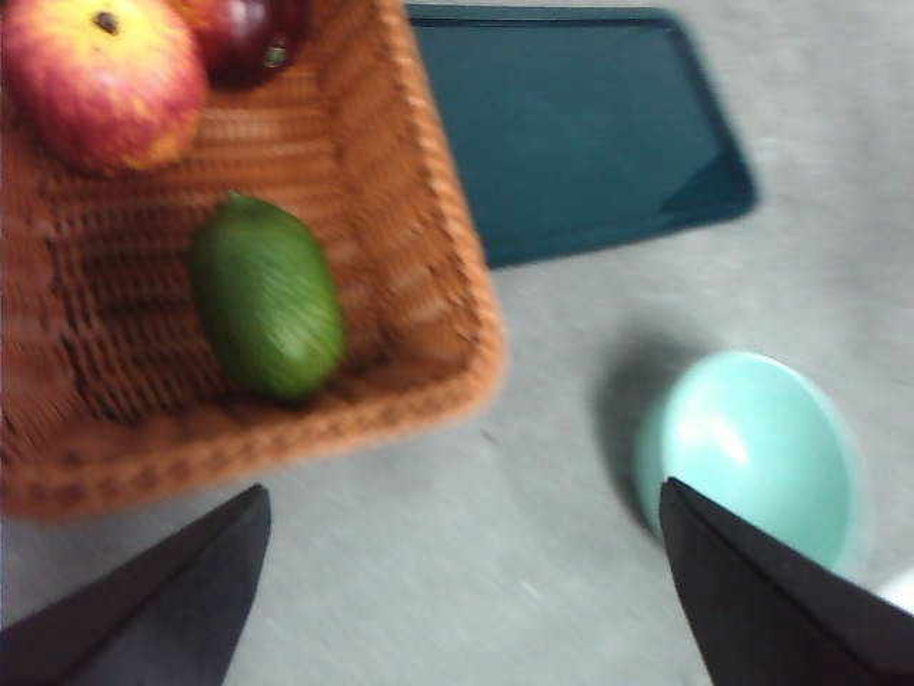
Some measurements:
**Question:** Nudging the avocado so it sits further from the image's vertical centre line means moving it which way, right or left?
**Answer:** left

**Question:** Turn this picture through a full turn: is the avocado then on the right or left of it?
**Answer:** left

